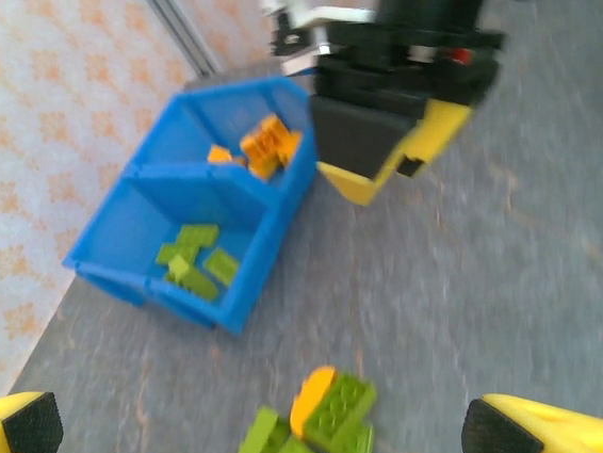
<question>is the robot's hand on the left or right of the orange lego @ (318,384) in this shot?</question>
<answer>left</answer>
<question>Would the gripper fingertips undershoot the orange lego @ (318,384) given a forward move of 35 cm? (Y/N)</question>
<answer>N</answer>
